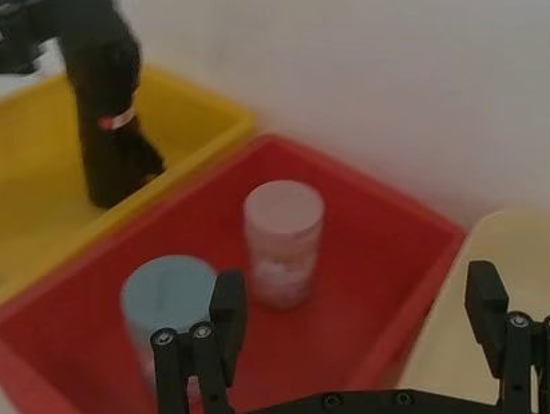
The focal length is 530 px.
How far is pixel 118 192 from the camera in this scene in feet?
1.449

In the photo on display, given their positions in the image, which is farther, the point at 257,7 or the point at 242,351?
the point at 257,7

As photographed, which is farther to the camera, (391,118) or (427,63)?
(391,118)

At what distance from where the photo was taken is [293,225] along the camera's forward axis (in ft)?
1.084

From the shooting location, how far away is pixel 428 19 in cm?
32.8

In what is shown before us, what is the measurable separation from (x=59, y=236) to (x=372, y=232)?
24.4 cm

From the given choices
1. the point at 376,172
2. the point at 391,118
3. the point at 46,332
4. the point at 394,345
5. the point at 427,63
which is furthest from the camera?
the point at 376,172

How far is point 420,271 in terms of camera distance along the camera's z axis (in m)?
0.382

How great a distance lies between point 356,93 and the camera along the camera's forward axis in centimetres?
40.0

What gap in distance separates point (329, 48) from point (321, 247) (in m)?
0.155

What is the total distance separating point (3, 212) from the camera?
0.449 metres

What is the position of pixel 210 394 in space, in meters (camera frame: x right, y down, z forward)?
(-0.015, 0.045, 0.134)

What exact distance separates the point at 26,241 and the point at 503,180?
0.364m

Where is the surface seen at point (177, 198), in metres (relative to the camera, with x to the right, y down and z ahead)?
(-0.065, -0.006, 0.364)

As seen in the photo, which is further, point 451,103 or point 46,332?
point 451,103

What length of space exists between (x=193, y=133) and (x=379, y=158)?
175 millimetres

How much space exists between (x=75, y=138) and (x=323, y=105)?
9.46 inches

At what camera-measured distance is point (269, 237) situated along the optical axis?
0.329 meters

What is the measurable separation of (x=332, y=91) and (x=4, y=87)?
0.372 m

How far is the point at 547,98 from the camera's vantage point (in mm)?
309

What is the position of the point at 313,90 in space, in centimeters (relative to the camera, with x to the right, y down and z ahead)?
(3.2, -9.5, 42.4)

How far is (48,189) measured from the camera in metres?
0.469

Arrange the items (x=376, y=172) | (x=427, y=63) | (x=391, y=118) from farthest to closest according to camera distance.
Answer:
(x=376, y=172) → (x=391, y=118) → (x=427, y=63)
